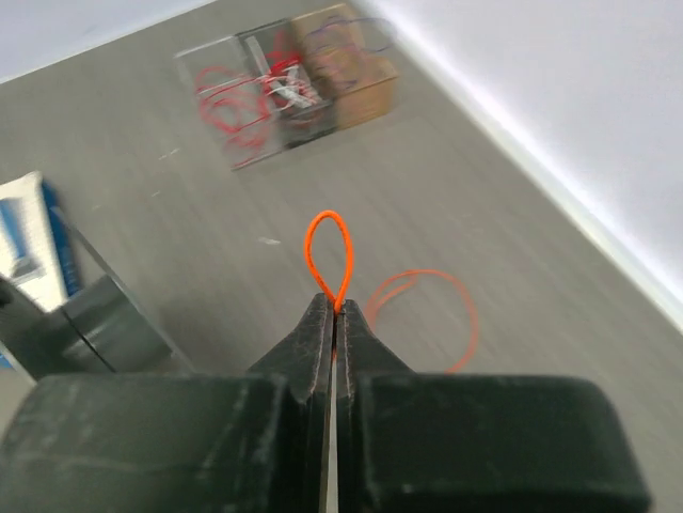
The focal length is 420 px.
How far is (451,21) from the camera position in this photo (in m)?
0.573

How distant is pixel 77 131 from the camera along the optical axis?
0.557 m

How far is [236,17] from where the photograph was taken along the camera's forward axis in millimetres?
656

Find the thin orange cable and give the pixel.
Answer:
(307,251)

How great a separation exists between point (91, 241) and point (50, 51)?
375 mm

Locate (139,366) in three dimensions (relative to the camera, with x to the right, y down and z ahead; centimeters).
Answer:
(-14.8, 8.0, 30.1)

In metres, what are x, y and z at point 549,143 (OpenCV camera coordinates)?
(0.266, -0.145, 0.536)

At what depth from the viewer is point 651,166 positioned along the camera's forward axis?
0.435m

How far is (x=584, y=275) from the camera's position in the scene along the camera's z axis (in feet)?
1.598

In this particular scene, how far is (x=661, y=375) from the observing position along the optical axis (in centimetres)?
44.1

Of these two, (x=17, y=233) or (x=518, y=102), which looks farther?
(x=518, y=102)

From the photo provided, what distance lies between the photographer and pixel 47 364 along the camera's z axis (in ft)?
0.872

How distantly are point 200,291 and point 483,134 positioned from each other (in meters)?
0.421

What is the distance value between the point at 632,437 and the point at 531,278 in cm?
18.5

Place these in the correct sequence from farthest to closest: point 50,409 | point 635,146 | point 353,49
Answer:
point 353,49, point 635,146, point 50,409

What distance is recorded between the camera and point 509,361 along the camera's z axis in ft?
1.457

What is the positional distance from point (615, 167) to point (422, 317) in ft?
0.919

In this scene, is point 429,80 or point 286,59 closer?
point 286,59
